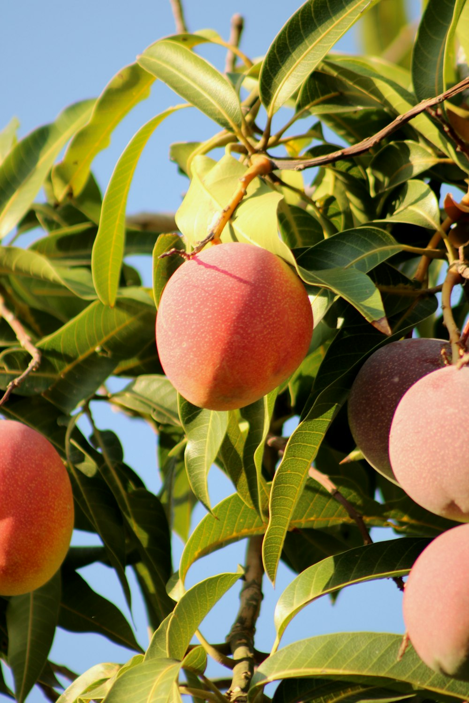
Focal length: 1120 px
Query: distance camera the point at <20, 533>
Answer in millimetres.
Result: approximately 670mm
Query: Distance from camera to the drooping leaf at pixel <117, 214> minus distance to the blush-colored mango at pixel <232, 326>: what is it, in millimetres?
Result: approximately 155mm
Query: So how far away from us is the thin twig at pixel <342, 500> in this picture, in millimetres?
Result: approximately 693mm
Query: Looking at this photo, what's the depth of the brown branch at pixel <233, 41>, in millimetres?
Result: approximately 928mm
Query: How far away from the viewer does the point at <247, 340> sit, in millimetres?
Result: approximately 567mm
